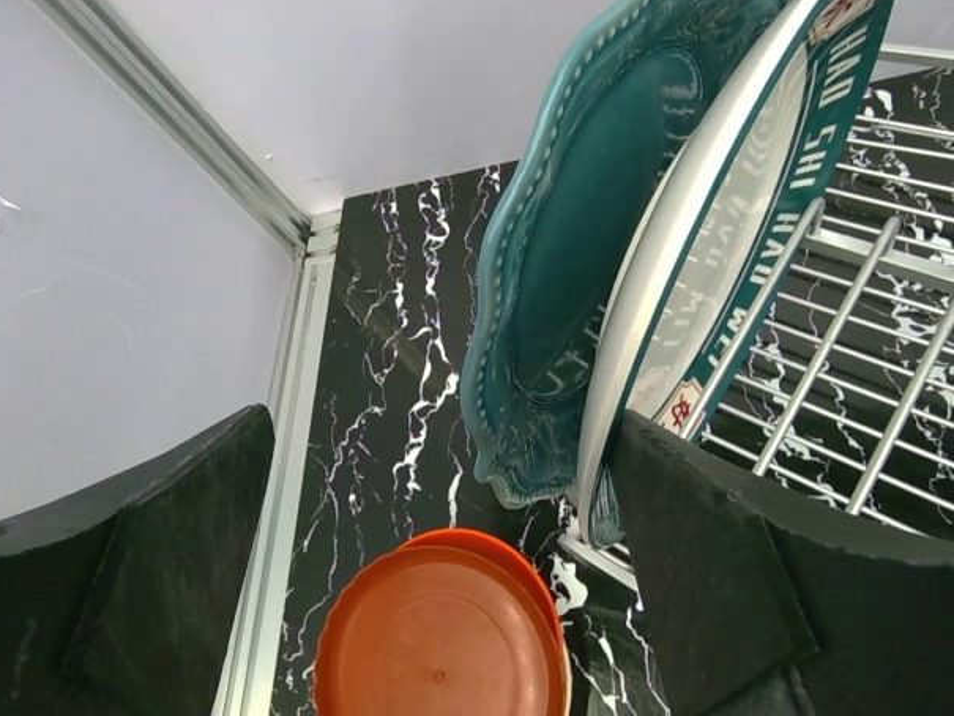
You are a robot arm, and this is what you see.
[INFO] the dish rack at (836, 407) horizontal offset from tool tip: Right: 271 mm
[INFO] the red-orange plate at (434, 633) side relative to gripper (left/right): Left
[INFO] the teal plate at (640, 76) left/right from fingers: Right: 56 mm
[INFO] distance from camera to the teal plate at (640, 76): 177 mm
